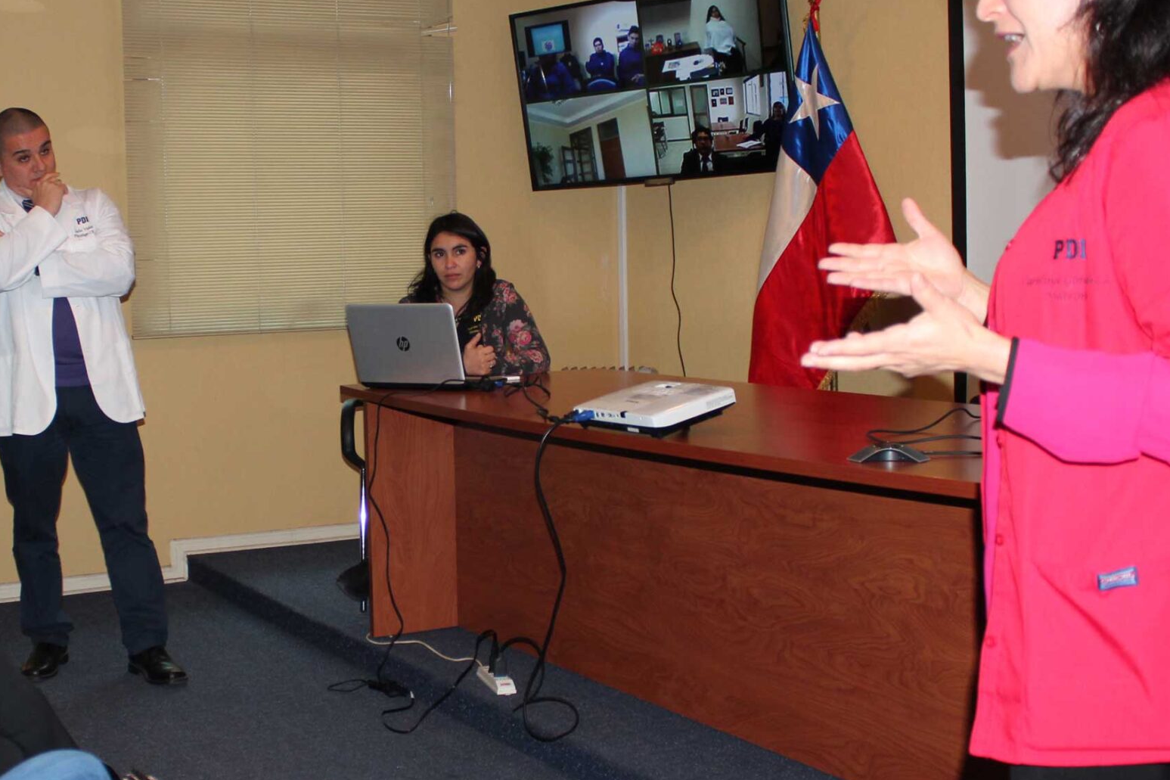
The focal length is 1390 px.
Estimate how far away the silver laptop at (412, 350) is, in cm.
383.6
